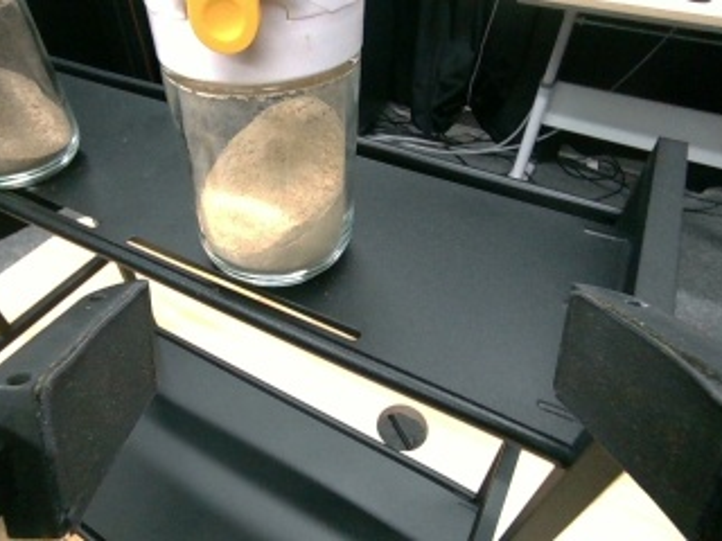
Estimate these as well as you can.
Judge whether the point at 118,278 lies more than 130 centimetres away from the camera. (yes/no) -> no
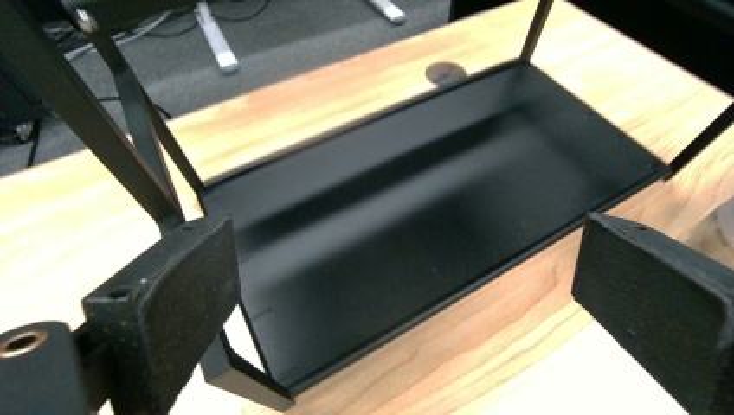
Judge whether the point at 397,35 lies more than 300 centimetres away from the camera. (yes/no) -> no
